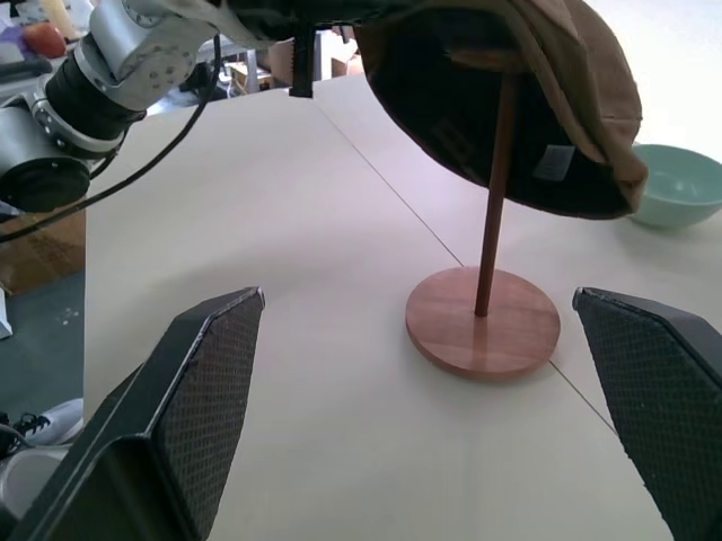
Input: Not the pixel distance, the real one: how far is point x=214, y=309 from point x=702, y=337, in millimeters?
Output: About 82 millimeters
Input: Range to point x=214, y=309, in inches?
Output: About 3.2 inches
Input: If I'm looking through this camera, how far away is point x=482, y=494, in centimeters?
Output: About 29.5 centimeters
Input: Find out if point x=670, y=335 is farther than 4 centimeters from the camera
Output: Yes
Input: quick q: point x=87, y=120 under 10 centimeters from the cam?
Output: No
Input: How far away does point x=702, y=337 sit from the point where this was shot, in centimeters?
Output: About 7.0 centimeters
